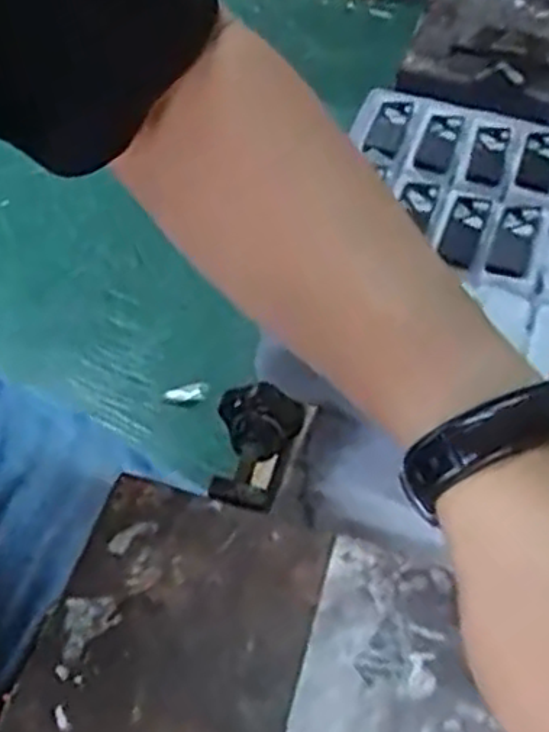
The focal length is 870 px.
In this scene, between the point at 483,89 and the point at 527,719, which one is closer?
the point at 527,719

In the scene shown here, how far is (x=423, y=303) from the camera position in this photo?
32.2 centimetres

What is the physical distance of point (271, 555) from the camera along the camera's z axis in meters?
0.336

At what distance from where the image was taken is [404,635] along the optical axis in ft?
1.049

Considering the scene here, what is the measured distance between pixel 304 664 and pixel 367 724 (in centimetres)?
2.8

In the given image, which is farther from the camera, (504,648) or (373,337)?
(373,337)

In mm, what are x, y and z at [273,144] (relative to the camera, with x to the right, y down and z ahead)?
(-1, -88, 344)

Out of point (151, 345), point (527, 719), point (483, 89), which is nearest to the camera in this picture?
point (527, 719)

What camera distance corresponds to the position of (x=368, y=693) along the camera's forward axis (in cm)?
30.6

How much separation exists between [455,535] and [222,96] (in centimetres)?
19.0

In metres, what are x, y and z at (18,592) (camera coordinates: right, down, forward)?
(-0.129, 0.113, 0.433)

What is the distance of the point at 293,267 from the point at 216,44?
97 millimetres

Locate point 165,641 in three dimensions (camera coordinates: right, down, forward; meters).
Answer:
(-0.039, 0.098, 0.313)

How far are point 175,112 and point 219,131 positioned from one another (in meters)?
0.020

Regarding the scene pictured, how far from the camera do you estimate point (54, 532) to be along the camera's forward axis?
445 millimetres

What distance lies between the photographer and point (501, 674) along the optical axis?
0.849 feet

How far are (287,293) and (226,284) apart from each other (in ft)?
0.111

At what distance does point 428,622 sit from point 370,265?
5.16 inches

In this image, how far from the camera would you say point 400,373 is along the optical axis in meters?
0.317

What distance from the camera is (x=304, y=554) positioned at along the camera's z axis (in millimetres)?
337

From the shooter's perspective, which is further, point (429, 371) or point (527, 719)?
point (429, 371)

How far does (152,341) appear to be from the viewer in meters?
1.261

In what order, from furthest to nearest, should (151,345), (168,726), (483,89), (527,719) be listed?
(151,345) > (483,89) > (168,726) > (527,719)
